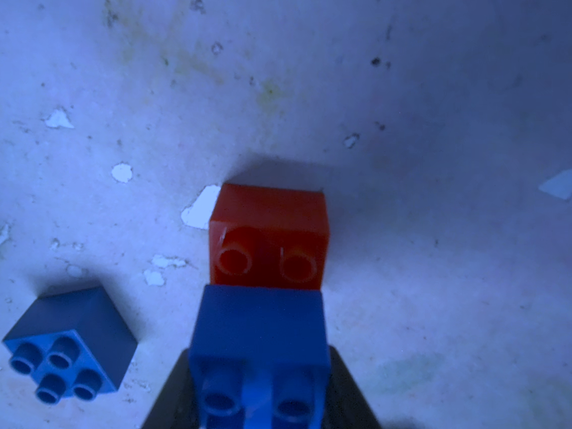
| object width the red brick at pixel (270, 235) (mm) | 31 |
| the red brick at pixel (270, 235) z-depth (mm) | 86 |
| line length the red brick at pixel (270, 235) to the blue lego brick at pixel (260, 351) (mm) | 25 |
